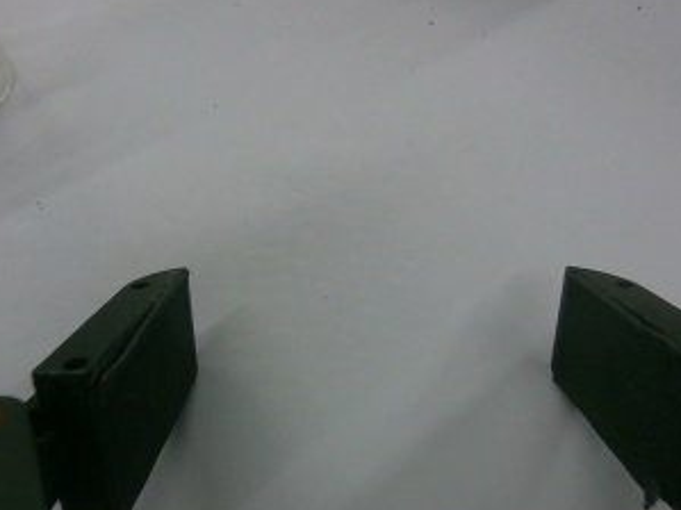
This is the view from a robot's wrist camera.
In this photo, does pixel x=156, y=87 lie less than 7.7cm from the point the shot was taken from?
No

I'd like the distance from the camera to pixel x=183, y=274.
9cm

I need to know which is nearer the camera, pixel x=313, y=117 or pixel x=158, y=413.
Pixel x=158, y=413

Say the depth of pixel x=602, y=251.
12cm

How long would a straight line from pixel x=124, y=303 to pixel x=156, y=87 be?
10cm

What's the length of the vector from pixel x=602, y=251 to pixel x=313, y=117?
9cm

